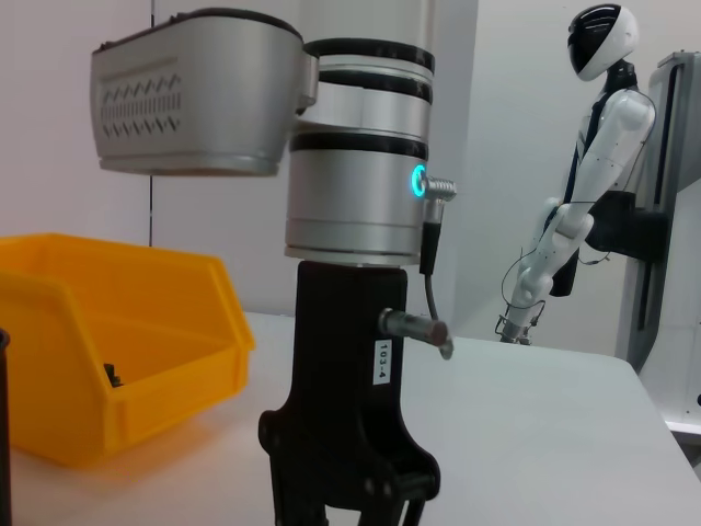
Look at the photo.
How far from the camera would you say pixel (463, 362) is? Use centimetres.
approx. 67.9 centimetres
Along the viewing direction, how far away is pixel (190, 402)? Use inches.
approx. 17.0 inches
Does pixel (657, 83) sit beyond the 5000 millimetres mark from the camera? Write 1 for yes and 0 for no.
0
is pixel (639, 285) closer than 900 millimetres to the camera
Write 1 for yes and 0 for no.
0
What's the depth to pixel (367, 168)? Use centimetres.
approx. 22.3 centimetres
